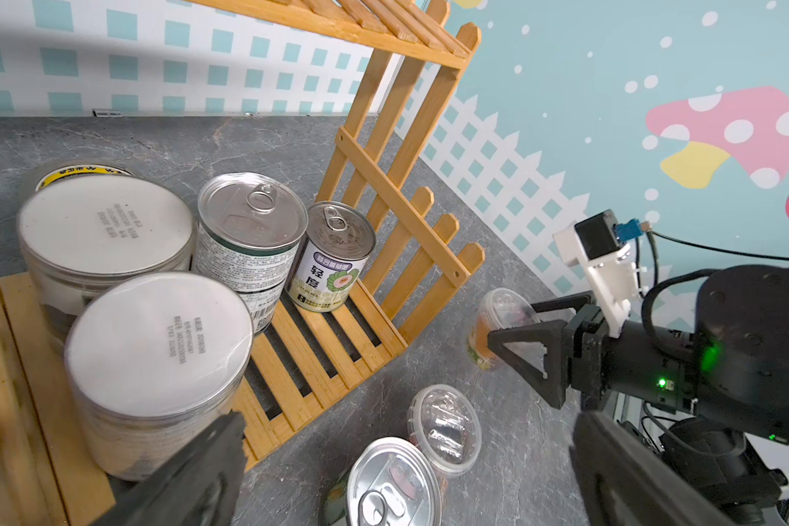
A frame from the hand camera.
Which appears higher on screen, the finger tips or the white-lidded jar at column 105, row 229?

The white-lidded jar at column 105, row 229

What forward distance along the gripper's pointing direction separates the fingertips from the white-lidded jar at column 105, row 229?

About 5.0in

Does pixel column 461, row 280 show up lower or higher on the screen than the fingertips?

Higher

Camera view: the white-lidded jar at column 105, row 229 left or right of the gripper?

Left

